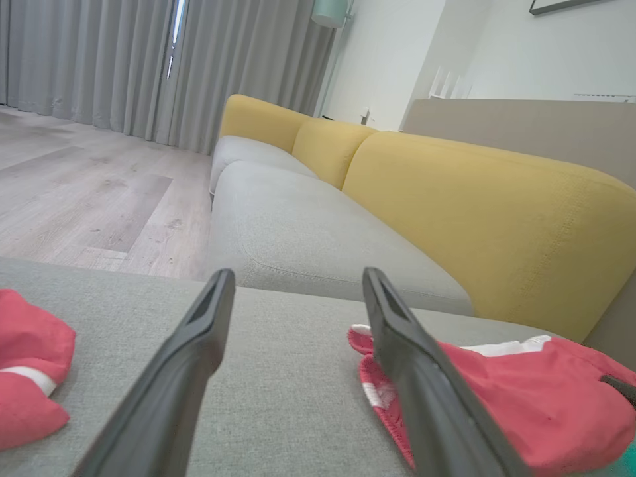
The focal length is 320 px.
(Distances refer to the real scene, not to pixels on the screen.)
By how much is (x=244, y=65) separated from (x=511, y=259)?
3191mm

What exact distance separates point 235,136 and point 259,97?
3.001 feet

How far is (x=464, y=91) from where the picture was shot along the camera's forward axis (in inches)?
72.88

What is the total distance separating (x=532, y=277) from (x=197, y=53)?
131.62 inches

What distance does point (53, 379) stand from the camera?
6.87 inches

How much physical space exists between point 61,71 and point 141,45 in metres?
0.74

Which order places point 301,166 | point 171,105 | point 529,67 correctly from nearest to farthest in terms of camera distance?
point 529,67, point 301,166, point 171,105

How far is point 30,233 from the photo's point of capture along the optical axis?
0.99m

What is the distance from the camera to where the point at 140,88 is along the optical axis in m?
2.97

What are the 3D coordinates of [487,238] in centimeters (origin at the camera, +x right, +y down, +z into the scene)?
(41.4, 0.0, 81.9)

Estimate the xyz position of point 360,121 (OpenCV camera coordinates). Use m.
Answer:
(0.303, -0.834, 2.381)

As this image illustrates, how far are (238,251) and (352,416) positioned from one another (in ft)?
1.42

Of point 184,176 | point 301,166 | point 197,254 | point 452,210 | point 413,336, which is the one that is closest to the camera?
point 413,336

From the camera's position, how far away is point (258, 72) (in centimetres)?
322.9

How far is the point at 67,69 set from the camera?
2759 millimetres

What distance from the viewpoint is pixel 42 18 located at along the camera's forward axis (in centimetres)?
255.2

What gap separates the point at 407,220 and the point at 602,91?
34.04 inches

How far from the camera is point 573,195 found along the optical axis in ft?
2.26

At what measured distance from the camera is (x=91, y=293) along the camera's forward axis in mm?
284

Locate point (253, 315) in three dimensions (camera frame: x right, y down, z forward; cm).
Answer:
(-6.7, 8.1, 33.2)

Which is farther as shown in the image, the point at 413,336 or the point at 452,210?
the point at 452,210

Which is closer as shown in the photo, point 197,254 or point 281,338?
point 281,338

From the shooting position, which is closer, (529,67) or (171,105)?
(529,67)
